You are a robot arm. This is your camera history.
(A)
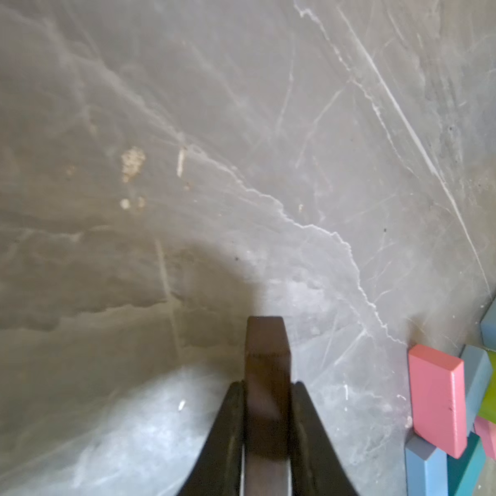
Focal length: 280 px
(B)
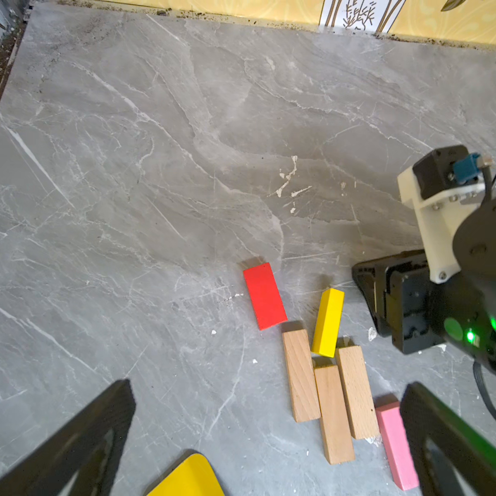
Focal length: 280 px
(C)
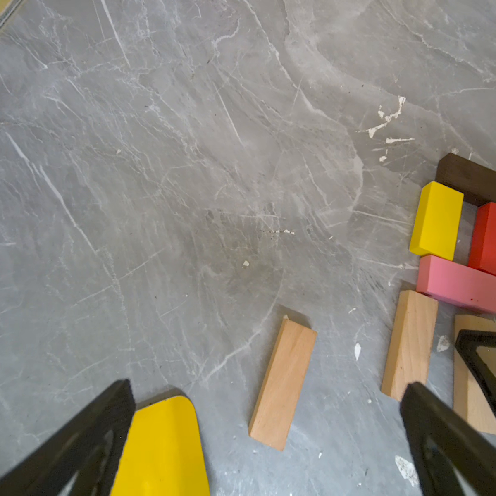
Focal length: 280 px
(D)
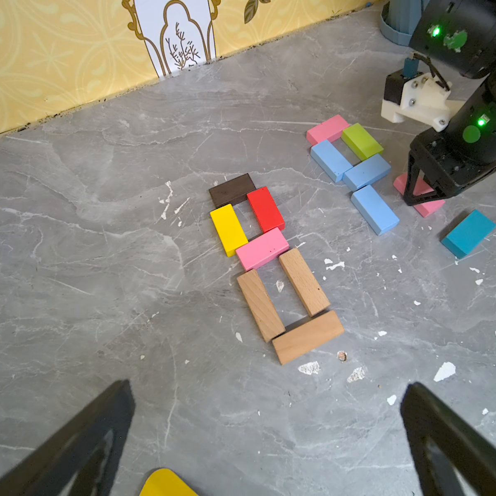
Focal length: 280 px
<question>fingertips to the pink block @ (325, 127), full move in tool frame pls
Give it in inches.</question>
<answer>Right 3.8 inches, up 1.5 inches, forward 14.9 inches</answer>
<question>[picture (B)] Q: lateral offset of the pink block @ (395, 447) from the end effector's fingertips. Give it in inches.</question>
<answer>Right 4.8 inches</answer>
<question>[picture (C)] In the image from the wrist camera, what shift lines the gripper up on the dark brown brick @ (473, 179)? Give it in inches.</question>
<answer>Right 7.4 inches, up 0.8 inches</answer>
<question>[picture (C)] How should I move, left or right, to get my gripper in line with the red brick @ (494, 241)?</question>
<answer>Right</answer>
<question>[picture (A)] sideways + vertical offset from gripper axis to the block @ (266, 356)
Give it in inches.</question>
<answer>Right 0.0 inches, up 0.9 inches</answer>
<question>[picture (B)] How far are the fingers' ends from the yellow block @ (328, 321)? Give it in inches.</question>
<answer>Around 7.7 inches</answer>
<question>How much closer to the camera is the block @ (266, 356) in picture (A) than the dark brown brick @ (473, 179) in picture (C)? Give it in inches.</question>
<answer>6.5 inches</answer>
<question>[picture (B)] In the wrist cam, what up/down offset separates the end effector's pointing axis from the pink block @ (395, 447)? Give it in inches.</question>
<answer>Down 7.4 inches</answer>
